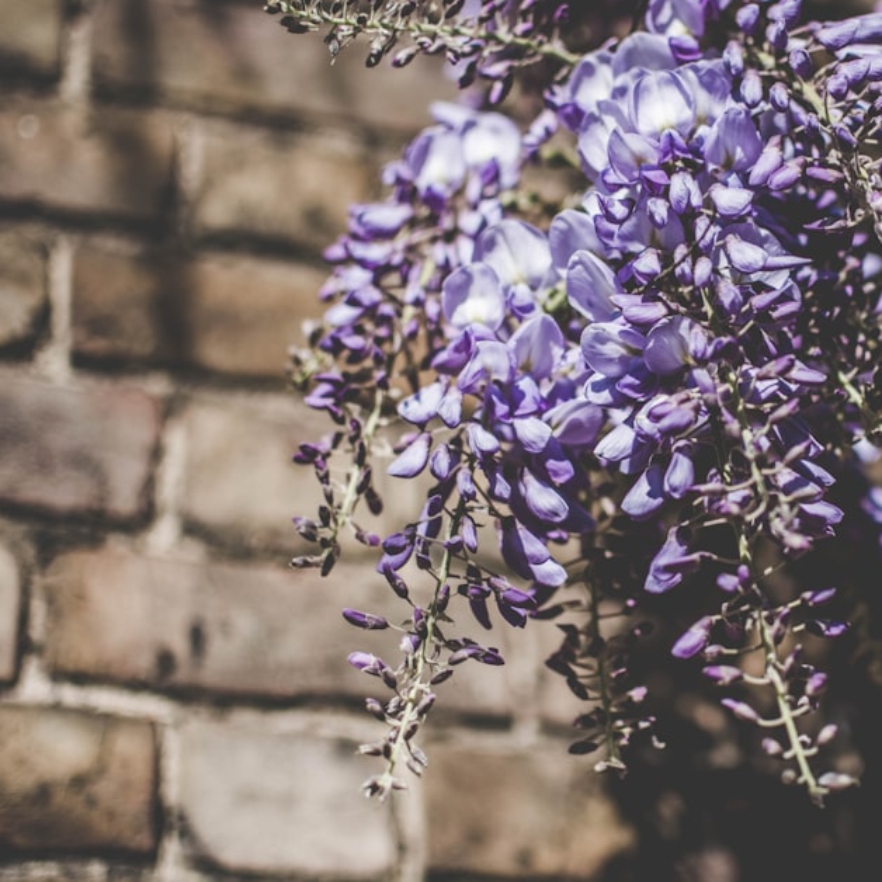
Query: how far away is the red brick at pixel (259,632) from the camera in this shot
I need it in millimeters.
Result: About 666 mm.
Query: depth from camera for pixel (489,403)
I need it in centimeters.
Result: About 53.4 cm.
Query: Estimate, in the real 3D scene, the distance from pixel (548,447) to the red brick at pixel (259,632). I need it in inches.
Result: About 7.5 in.
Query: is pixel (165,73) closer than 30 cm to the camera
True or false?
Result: False.
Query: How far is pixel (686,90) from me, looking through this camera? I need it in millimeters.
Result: About 541 mm.
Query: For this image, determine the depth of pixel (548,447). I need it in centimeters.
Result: About 53.7 cm.
